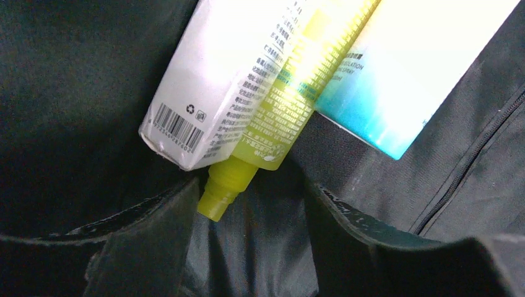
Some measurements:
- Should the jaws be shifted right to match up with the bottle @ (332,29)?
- yes
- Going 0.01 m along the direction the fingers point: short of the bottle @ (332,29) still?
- yes
